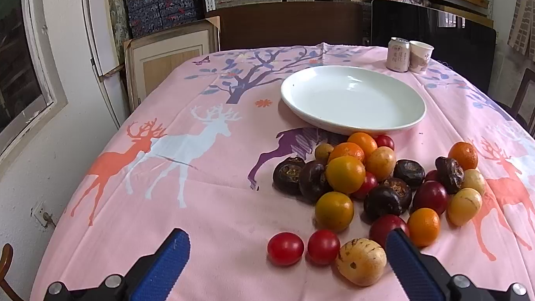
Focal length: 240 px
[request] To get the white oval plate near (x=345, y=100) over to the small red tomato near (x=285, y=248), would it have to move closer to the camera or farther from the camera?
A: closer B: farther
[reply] A
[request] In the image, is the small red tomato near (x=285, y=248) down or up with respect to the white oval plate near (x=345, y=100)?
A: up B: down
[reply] B
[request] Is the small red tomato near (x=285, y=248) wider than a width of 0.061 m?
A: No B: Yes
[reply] A
